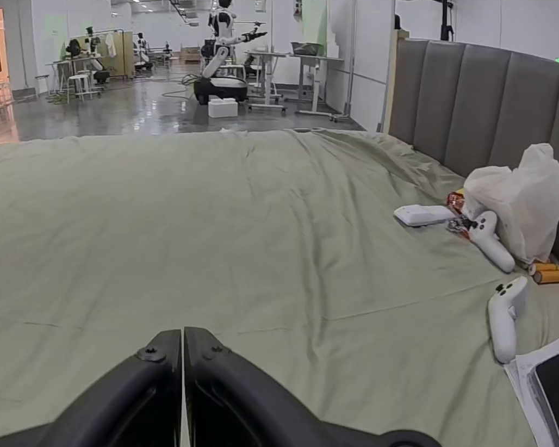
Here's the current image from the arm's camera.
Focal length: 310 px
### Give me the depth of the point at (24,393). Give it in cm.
18.5

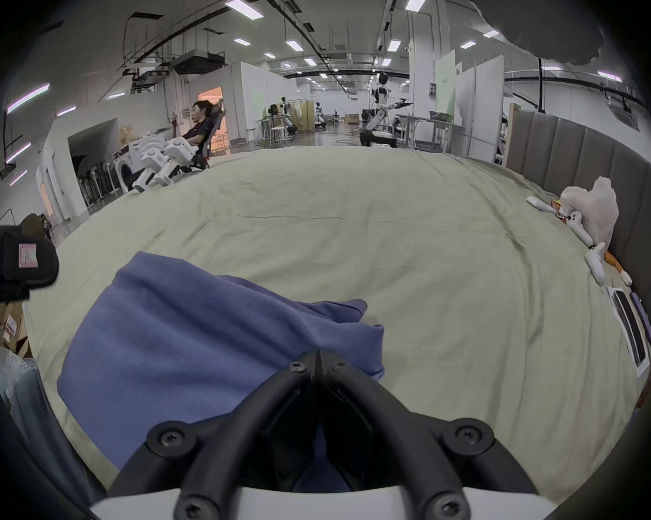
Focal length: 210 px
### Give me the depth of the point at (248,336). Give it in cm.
10.9

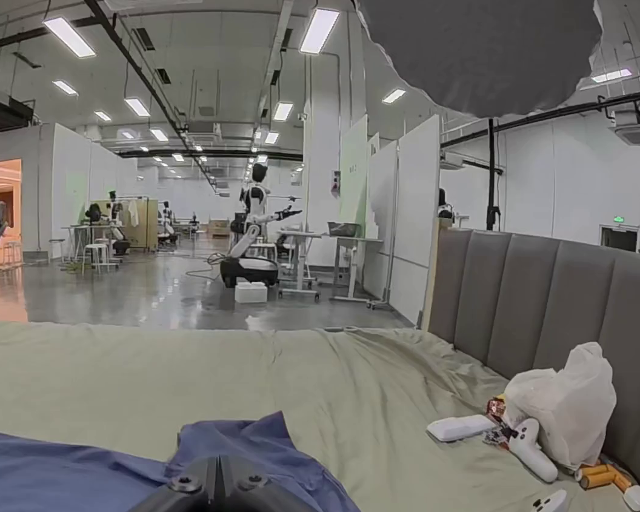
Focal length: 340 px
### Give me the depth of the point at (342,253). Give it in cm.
530.5

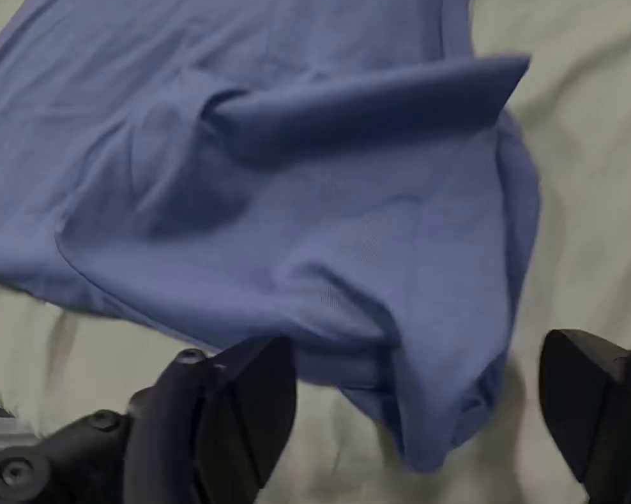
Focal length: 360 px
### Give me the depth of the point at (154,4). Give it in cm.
25.6

